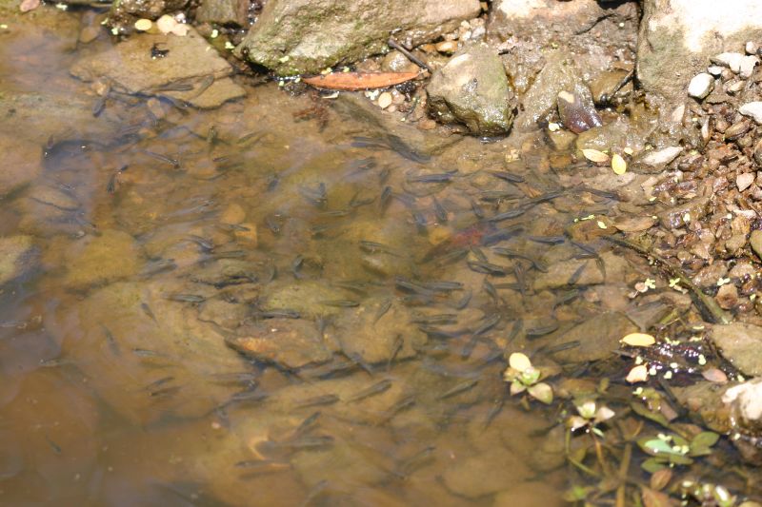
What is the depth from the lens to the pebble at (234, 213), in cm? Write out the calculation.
Edges: (220, 214), (246, 214)
Real span across the line of sight ~ 18.9 cm
Span in pixels = 246 - 220 = 26 px
Focal length ~ 700 px
Distance from the camera = focal length * real span / span in pixels = 700 * 18.9 / 26 = 508.8 cm
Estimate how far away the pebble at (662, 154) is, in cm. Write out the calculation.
Edges: (641, 160), (682, 150)
Real span across the line of sight ~ 31.6 cm
Span in pixels = sqrt((682 - 641)**2 + (160 - 150)**2) = 42 px
Distance from the camera = focal length * real span / span in pixels = 700 * 31.6 / 42 = 526.7 cm
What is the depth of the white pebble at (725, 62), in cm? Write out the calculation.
Edges: (712, 58), (739, 70)
Real span across the line of sight ~ 21.9 cm
Span in pixels = sqrt((739 - 712)**2 + (70 - 58)**2) = 30 px
Distance from the camera = focal length * real span / span in pixels = 700 * 21.9 / 30 = 511.0 cm
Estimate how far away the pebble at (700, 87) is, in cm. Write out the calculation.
Edges: (705, 72), (695, 99)
Real span across the line of sight ~ 21.2 cm
Span in pixels = sqrt((705 - 695)**2 + (99 - 72)**2) = 29 px
Distance from the camera = focal length * real span / span in pixels = 700 * 21.2 / 29 = 511.7 cm
